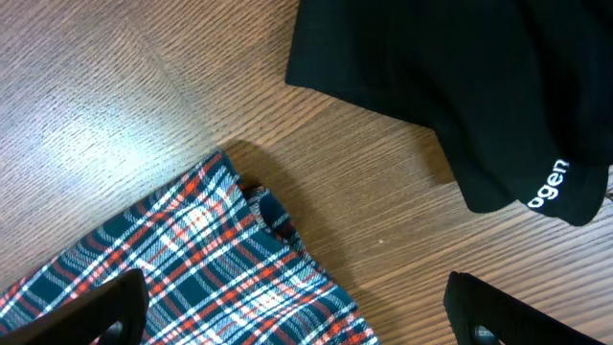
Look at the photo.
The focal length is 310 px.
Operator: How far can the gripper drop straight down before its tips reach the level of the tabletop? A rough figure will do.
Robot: Approximately 4 inches
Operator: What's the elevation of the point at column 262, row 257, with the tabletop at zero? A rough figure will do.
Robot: Approximately 1 inch
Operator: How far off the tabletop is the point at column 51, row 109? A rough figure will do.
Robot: Approximately 0 inches
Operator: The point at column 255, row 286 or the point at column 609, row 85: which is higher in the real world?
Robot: The point at column 609, row 85
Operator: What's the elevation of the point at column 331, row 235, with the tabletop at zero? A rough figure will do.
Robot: Approximately 0 inches
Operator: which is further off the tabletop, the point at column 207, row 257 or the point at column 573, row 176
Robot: The point at column 573, row 176
